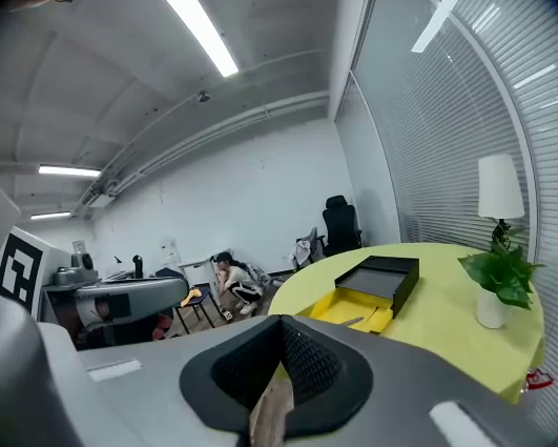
Work out how far the box seen at (364, 290) is from the camera's viewpoint. Answer in m.
=> 0.40 m, roughly.
Out of the point at (161, 103) and the point at (241, 312), which is closer in?
=> The point at (241, 312), I think.
Which is closer to the camera if you compare the point at (275, 182) and the point at (264, 282)?
=> Should be the point at (264, 282).
Work out how far the point at (280, 171) is from the camera's viewpoint. Answer in m.
=> About 2.71 m from the camera.
How far off is the point at (371, 184) from whoever took this picture in m?
=> 1.63 m, roughly.
What's the camera depth reading for the point at (225, 180) in m?
=> It's about 2.89 m away.
How far do you reckon the box seen at (364, 290) is from the point at (161, 103) in m?
=> 3.91 m
